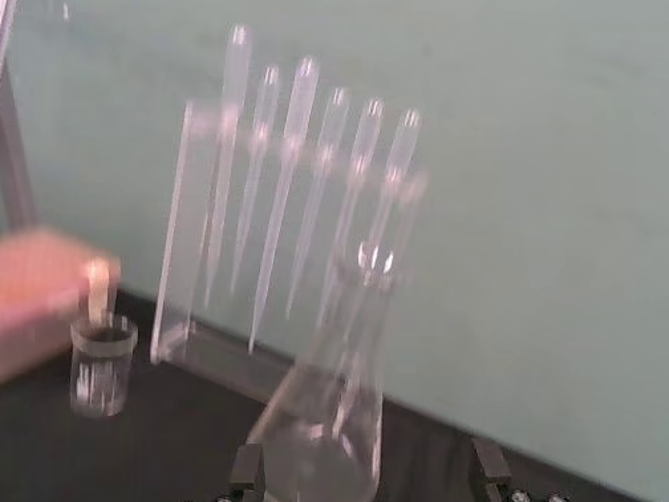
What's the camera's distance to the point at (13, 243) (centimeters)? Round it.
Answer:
Looks like 39 centimetres.
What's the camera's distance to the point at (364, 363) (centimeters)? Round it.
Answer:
Looks like 29 centimetres.
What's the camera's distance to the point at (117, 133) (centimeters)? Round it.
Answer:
Looks like 75 centimetres.
